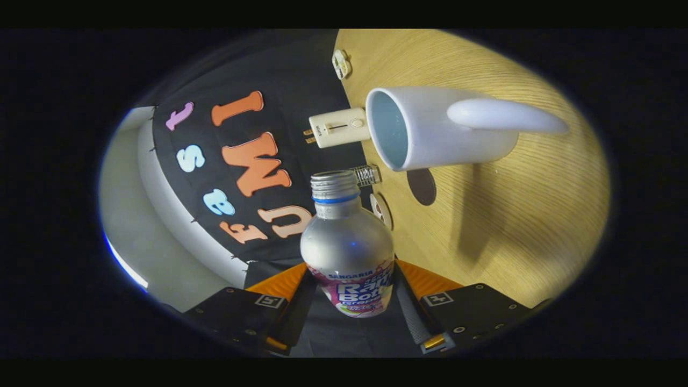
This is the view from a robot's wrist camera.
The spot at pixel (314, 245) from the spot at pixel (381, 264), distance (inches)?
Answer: 1.7 inches
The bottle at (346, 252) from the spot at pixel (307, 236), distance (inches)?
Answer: 1.1 inches
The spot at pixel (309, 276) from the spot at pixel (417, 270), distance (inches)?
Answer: 3.1 inches
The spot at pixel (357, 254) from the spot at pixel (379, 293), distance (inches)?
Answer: 2.1 inches
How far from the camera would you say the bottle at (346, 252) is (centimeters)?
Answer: 9.6 centimeters
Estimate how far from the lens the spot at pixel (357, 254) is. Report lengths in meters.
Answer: 0.096 meters
